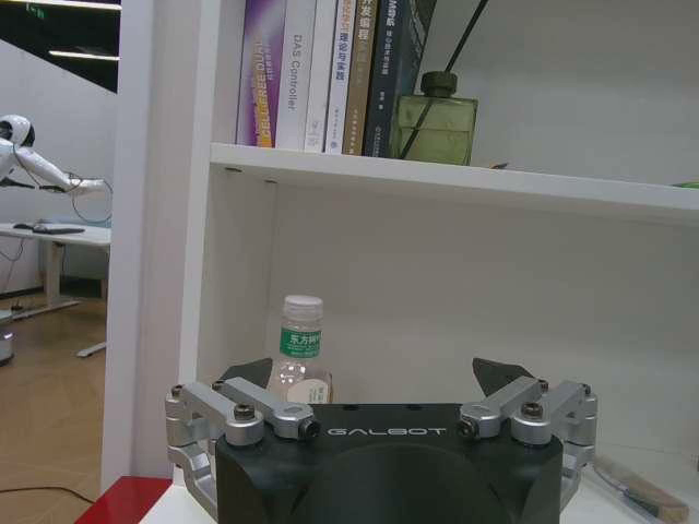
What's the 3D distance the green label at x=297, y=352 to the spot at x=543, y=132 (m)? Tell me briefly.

Estimated: 0.449 m.

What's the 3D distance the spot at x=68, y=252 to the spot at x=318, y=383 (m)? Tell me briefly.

Estimated: 4.409 m.

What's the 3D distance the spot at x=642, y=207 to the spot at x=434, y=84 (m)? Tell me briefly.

Estimated: 0.247 m.

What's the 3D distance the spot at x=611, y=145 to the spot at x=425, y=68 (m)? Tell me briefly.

Estimated: 0.276 m.

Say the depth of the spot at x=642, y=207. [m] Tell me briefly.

Somewhere near 0.393 m.

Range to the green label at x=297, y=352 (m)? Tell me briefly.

0.425 m.

